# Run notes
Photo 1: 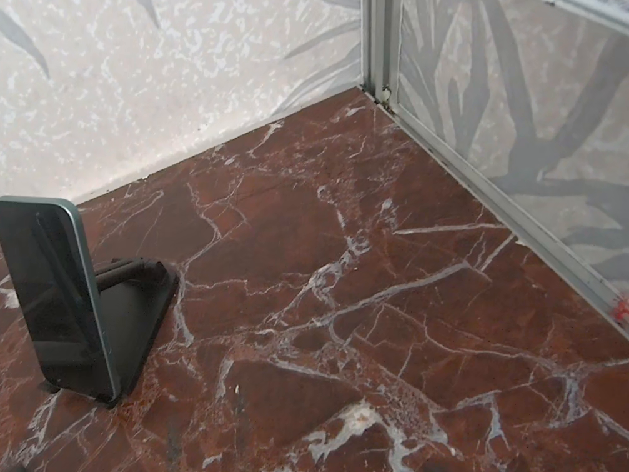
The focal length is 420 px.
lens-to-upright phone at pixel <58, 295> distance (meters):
0.254
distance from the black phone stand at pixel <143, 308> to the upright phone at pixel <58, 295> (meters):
0.099
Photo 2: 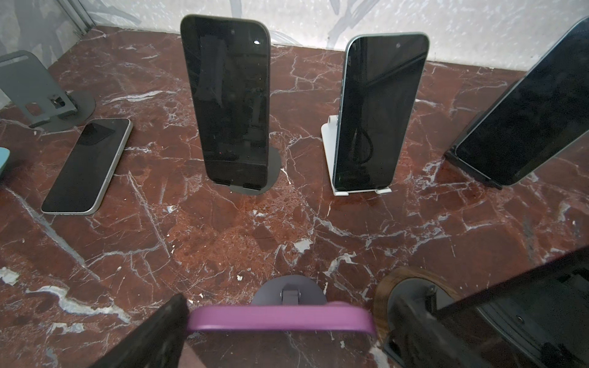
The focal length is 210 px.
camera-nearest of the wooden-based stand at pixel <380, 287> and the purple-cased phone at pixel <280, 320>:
purple-cased phone
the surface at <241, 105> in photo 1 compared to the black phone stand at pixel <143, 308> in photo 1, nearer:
black phone stand at pixel <143, 308> in photo 1
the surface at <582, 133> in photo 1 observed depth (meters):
0.370
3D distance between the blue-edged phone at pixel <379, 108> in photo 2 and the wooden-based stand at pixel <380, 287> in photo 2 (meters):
0.170
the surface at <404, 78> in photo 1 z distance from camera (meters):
0.556
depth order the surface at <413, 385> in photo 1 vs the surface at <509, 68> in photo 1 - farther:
surface at <509, 68> in photo 1
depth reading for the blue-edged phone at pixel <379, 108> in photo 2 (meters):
0.200
